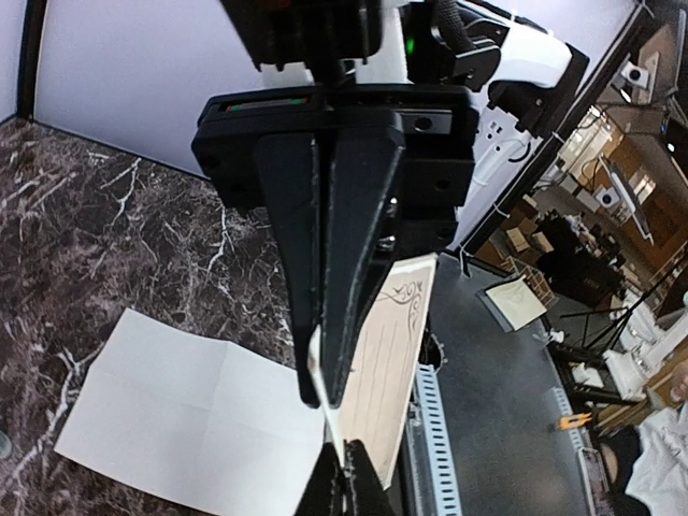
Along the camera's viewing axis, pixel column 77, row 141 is 52 cm out.
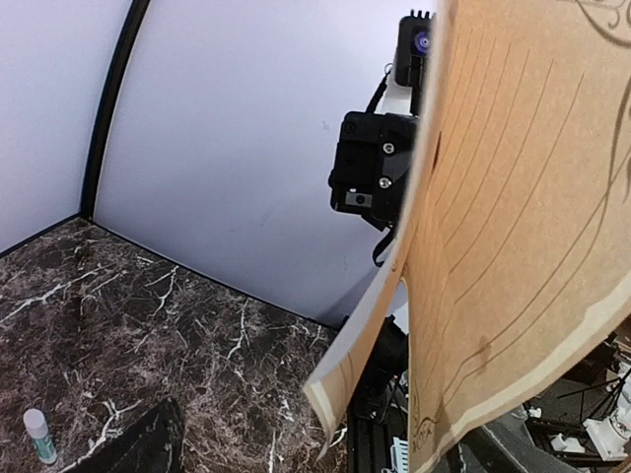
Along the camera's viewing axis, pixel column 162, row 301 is 59 cm out.
